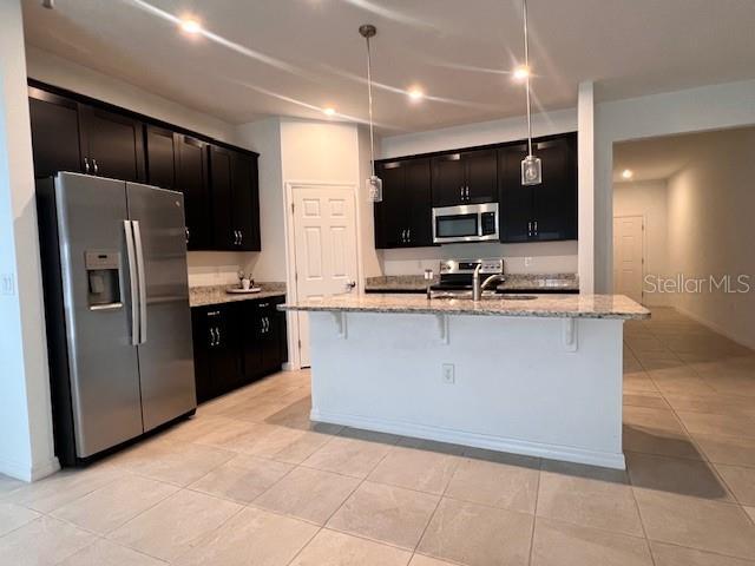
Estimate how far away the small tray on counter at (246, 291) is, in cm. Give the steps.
Edges: (225, 291), (262, 290)
Physical size ~ 38.5 cm
Apparent size = sqrt((262 - 225)**2 + (291 - 290)**2) = 37 px
Focal length ~ 420 px
Distance = focal length * physical size / apparent size = 420 * 38.5 / 37 = 437.0 cm
